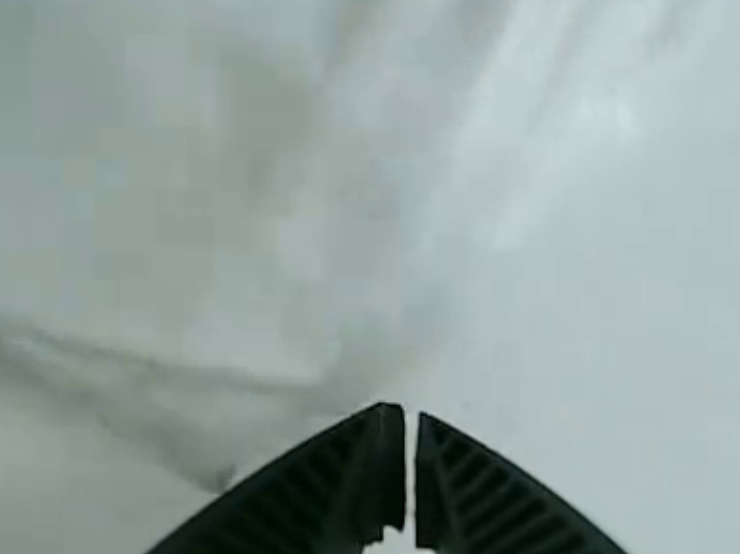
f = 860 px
Guess how far the white shirt seen at (163, 236) is from the lens.
A: 5.3 inches
B: 10.4 inches
A
what depth is the point at (275, 242) at
A: 10.2 inches
B: 5.3 inches
B
Roughly how far is the white shirt seen at (163, 236) from the point at (482, 330) in the actual scene?
A: 2.0 inches
B: 0.6 inches
C: 1.1 inches
A
Checking: how far is the point at (616, 401) from my camera right now?
A: 7.6 inches
B: 10.8 inches
C: 5.3 inches
C
In the actual world, the point at (614, 305) is how far from the point at (405, 83)?
A: 3.5 inches
B: 1.8 inches
C: 12.4 inches
D: 6.6 inches
B
What is the distance between the camera and the point at (405, 83)?
A: 5.1 inches
B: 3.2 inches
C: 8.1 inches
A
